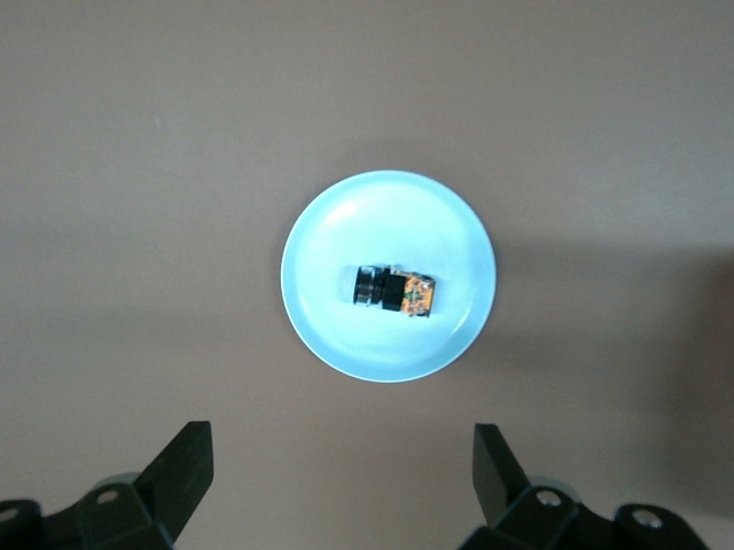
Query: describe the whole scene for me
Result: A light blue plate sits on a plain grey-beige surface with a small black and orange component on it. Two black gripper fingers reach in from the bottom corners. There's a soft shadow on the right side.
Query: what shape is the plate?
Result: It's round.
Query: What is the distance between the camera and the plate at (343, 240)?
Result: approximately 39.3 centimeters
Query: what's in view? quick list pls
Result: A light blue plate, a small black and orange part, and two black gripper fingers over a greyish surface.
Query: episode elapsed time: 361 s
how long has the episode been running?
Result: It's been running for 361 s.
